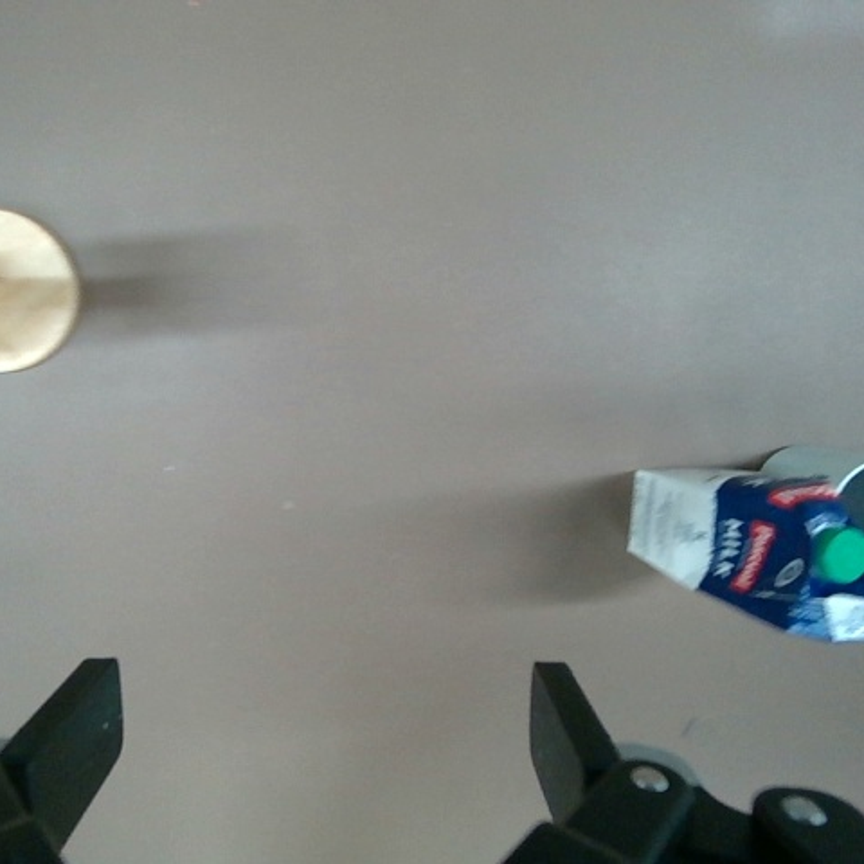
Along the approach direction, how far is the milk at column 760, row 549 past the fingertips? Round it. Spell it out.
twenty-six centimetres
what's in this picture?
a plain grey surface seen from above, with a blue and white milk carton and a grey round-rimmed object at the right, a round pale object at the left edge, and black gripper fingers at the bottom.
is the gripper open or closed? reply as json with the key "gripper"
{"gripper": "open"}
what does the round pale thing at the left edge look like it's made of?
it looks like it's made of light wood.
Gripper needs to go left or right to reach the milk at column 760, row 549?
right
